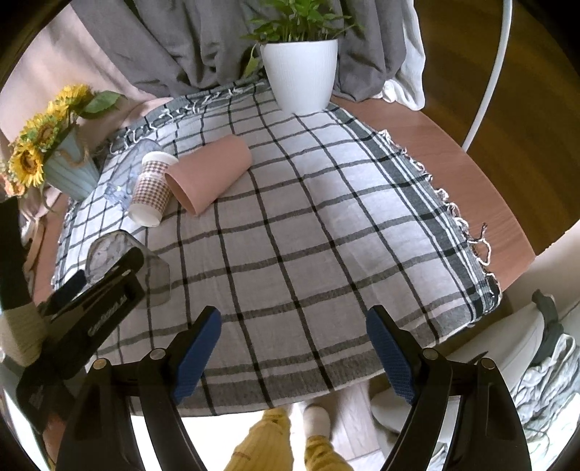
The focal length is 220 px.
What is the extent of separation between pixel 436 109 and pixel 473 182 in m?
0.228

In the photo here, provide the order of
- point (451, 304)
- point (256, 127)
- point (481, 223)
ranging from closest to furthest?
point (451, 304), point (481, 223), point (256, 127)

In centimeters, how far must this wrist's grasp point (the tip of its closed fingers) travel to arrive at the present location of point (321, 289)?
6.6

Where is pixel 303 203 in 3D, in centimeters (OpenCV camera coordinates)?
(1.3, -4.4, 23.6)

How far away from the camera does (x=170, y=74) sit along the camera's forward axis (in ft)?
1.043

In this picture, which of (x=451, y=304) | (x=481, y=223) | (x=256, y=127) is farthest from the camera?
(x=256, y=127)

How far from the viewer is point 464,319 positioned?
155 millimetres

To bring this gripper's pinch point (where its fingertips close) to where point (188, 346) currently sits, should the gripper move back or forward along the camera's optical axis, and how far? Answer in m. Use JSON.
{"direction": "back", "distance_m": 0.055}

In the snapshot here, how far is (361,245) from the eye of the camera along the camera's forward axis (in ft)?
0.673

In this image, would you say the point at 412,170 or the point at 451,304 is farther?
the point at 412,170

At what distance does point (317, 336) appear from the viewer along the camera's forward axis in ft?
0.563

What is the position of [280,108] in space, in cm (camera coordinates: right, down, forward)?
(-1.9, -24.3, 34.6)

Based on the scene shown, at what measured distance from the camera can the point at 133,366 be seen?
0.062 m

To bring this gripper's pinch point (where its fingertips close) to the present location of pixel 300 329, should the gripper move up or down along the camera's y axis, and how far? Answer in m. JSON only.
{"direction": "down", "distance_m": 0.034}

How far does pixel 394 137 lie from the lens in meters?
0.287

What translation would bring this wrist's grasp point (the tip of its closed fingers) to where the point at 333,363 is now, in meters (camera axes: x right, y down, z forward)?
(0.032, 0.059, 0.030)

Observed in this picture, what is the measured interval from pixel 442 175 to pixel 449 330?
7.99 inches

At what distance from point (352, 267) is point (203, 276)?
0.144 m

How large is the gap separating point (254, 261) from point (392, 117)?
34.2 cm

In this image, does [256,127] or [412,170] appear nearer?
[412,170]

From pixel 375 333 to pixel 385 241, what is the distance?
0.130 metres

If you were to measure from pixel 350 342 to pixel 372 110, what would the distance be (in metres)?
0.380

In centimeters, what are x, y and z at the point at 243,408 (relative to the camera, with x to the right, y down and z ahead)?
(-4.1, 13.8, 14.7)

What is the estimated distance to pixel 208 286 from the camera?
203 millimetres

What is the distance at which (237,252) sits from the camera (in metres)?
0.217

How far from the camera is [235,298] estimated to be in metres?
0.195

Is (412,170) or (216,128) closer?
(412,170)
